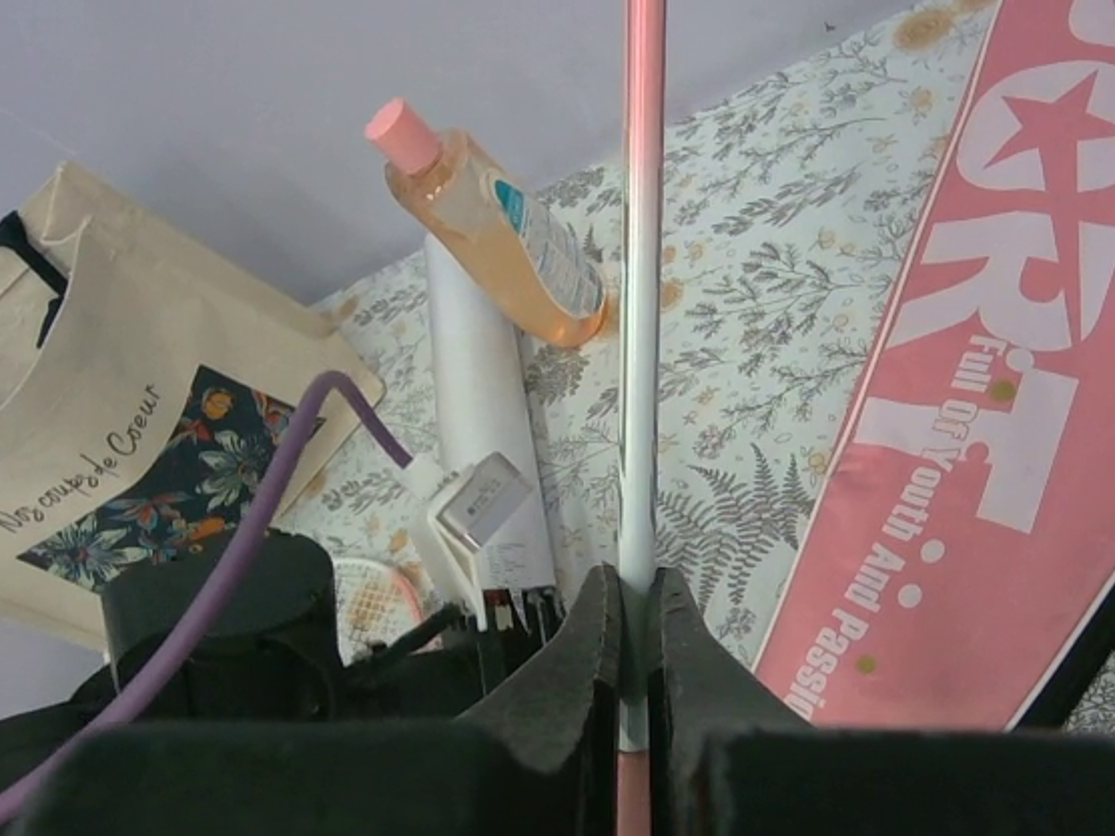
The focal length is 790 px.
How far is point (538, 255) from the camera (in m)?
0.522
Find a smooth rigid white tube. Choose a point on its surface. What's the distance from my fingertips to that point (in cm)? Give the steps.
Where the fingertips would meet: pixel (632, 592), depth: about 14.9 cm
Smooth rigid white tube: pixel (480, 399), depth: about 54.1 cm
Ahead = object depth - fingertip depth = 54.1 - 14.9 = 39.2 cm
Right of the fingertips: about -10.9 cm
Down from the fingertips: about -8.1 cm
Distance = sqrt(ahead^2 + right^2 + down^2) = sqrt(39.2^2 + (-10.9)^2 + (-8.1)^2) = 41.5 cm
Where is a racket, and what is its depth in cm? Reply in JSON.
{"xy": [378, 602], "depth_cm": 58.7}
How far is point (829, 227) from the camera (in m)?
0.513
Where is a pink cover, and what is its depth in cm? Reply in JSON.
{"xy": [1077, 331], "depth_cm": 38.0}
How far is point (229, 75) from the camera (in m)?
0.608
